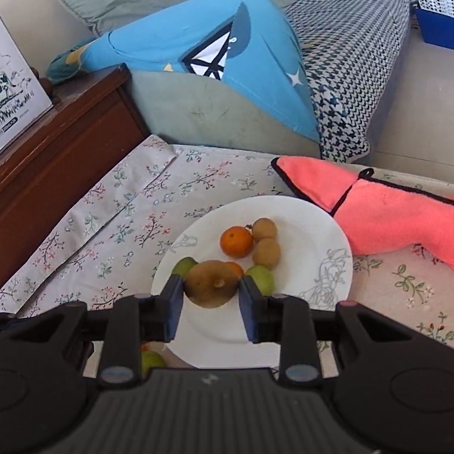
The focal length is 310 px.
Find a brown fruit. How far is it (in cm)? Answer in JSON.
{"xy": [211, 289], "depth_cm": 13.8}
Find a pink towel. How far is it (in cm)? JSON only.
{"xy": [424, 237], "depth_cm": 22.2}
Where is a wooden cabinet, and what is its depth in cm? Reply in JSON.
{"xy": [23, 194], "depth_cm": 41.5}
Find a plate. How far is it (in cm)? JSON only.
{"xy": [302, 220], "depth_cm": 31.9}
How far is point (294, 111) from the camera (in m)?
0.39
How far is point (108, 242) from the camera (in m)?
0.44
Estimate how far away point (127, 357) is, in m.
0.06
